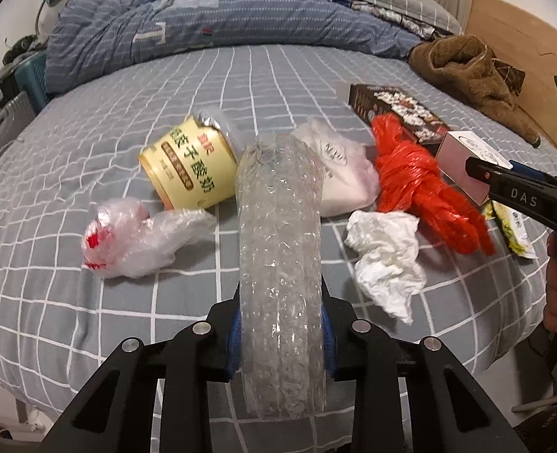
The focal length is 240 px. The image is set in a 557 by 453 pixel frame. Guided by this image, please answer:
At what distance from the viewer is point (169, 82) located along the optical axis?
16.80 inches

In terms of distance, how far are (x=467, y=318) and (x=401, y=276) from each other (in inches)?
3.57

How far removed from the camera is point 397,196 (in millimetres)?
175

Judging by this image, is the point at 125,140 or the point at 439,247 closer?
the point at 439,247

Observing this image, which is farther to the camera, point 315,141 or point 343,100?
point 343,100

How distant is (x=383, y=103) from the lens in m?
0.253

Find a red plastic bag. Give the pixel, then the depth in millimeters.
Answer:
(418, 181), 165 millimeters

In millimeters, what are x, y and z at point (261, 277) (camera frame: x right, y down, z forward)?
(-6, 19, 87)

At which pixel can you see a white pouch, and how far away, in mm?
(341,170), 188 mm

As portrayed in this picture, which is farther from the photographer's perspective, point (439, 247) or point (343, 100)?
point (343, 100)

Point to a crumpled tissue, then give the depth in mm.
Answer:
(387, 259), 134 mm

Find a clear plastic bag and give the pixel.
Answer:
(135,236)

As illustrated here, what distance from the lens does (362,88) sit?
0.281m

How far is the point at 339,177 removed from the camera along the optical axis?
0.182 m

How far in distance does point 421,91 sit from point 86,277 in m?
0.705

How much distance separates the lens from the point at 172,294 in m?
0.152

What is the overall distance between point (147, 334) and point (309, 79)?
495mm

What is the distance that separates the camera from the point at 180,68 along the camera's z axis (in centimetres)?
49.9

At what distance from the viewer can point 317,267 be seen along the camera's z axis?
9.3 centimetres

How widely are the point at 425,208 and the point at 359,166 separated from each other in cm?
7.4

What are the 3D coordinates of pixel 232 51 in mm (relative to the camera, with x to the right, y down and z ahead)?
(-141, -538, 583)

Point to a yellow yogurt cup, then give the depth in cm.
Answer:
(189, 170), 15.3 cm
